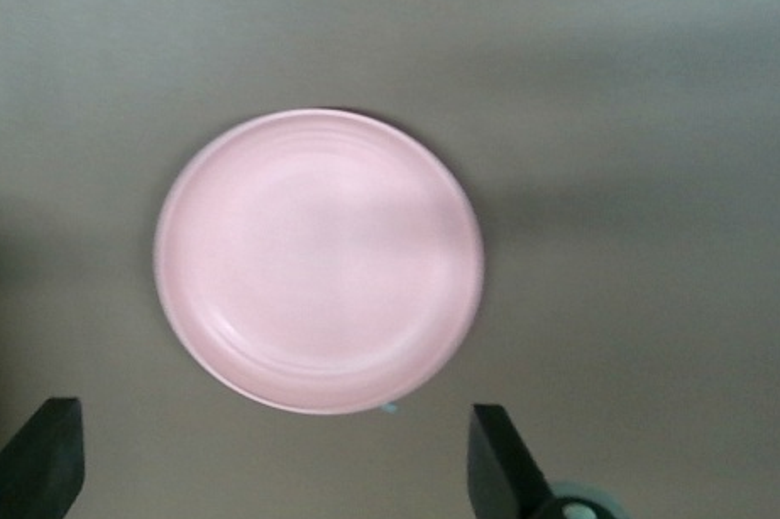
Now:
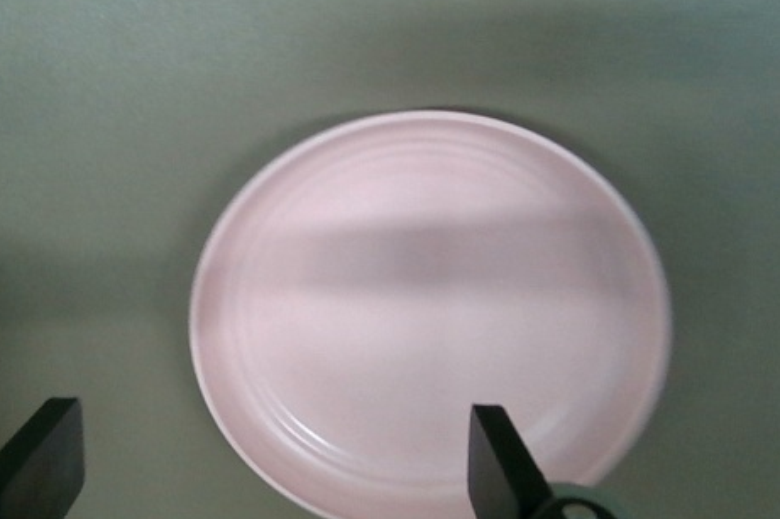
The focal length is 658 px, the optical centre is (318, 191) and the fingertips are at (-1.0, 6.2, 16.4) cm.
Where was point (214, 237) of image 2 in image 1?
[173, 200]
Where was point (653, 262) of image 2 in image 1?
[470, 219]
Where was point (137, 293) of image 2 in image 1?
[119, 243]
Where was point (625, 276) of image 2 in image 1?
[453, 230]
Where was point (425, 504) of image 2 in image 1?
[333, 391]
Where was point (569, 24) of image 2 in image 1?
[409, 51]
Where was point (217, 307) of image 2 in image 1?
[177, 252]
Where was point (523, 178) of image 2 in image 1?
[384, 156]
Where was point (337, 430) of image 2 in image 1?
[268, 341]
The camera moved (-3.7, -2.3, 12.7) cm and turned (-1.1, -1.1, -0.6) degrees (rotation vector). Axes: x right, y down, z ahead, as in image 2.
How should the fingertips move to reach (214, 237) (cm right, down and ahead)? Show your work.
In image 1: (173, 200)
Lens distortion: small
Corrected for the turn = (173, 200) rotated by (1.1, 1.1, 0.6) degrees = (186, 186)
Shift in y = 186 − 237 = -51 px
Pixels from centre = 186 − 191 = -5 px
Depth = (focal length × move down − pixels from centre × move ahead) ÷ shift = (658 × (-2.3) − (-5) × 12.7) ÷ (-51) = (-1513.4 − (-63.5)) ÷ (-51) = -1449.9 ÷ (-51) = 28.4 cm
Right of the camera = (x − centre x) × depth ÷ focal length = (214 − 318) × 28.4 ÷ 658 = -4.5 cm
Down from the camera = (y − centre y) × depth ÷ focal length = (237 − 191) × 28.4 ÷ 658 = 2.0 cm
From the fingertips = (right, down, depth) − fingertips = (-4.5, 2.0, 28.4) − (-1.0, 6.2, 16.4) = (-3.5, -4.2, 12.0) cm
Between the fingers? no
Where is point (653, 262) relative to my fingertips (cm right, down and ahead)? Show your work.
In image 1: (470, 219)
Lens distortion: small
Corrected for the turn = (470, 219) rotated by (1.1, 1.1, 0.6) degrees = (483, 208)
Shift in x = 483 − 653 = -170 px
Pixels from centre = 483 − 318 = 165 px
Depth = (focal length × move right − pixels from centre × move ahead) ÷ shift = (658 × (-3.7) − 165 × 12.7) ÷ (-170) = (-2434.6 − 2095.5) ÷ (-170) = -4530.1 ÷ (-170) = 26.6 cm
Right of the camera ≈ 13.7 cm
Down from the camera ≈ 2.9 cm
From the fingertips = (right, down, depth) − fingertips = (13.7, 2.9, 26.6) − (-1.0, 6.2, 16.4) = (14.7, -3.3, 10.2) cm
Between the fingers? no
